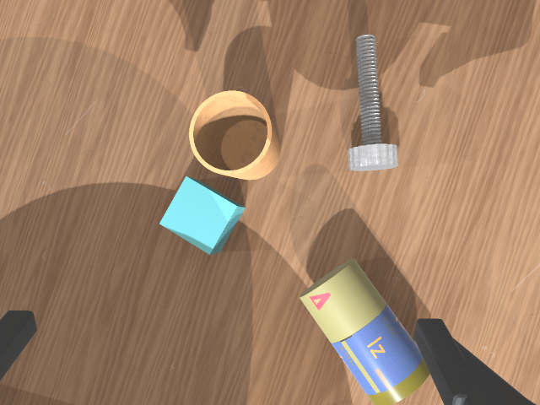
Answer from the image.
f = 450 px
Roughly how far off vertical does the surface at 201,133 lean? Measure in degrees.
2
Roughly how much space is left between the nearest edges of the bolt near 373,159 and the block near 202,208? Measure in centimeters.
6
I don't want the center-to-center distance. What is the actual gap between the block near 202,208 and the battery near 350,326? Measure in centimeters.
5
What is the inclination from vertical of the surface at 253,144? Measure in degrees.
90
